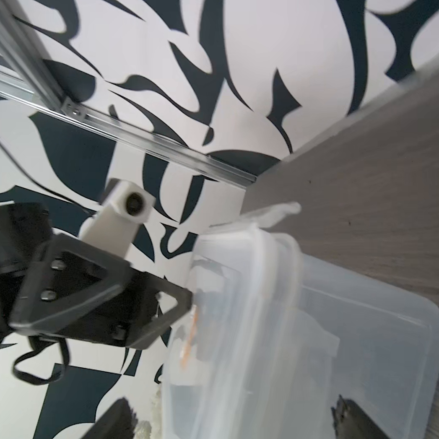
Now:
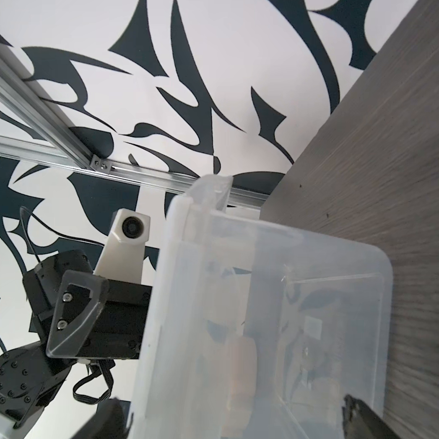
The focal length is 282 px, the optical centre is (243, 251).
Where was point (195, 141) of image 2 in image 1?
[194, 108]
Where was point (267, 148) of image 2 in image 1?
[270, 131]
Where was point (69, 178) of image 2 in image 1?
[32, 117]
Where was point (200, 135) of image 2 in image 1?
[202, 103]
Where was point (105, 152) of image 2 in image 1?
[80, 95]
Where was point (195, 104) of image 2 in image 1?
[208, 70]
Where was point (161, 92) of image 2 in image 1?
[172, 48]
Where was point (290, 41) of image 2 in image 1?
[335, 34]
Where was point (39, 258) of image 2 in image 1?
out of view
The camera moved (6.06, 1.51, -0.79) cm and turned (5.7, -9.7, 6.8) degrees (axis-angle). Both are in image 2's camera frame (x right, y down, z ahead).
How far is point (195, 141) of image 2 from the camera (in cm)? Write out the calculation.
In image 1: (194, 108)
Lens distortion: small, but non-square pixels can throw off triangulation
Depth ~ 48.7 cm
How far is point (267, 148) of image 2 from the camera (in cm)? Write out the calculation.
In image 1: (270, 131)
Lens distortion: small, but non-square pixels can throw off triangulation
Depth ~ 45.8 cm
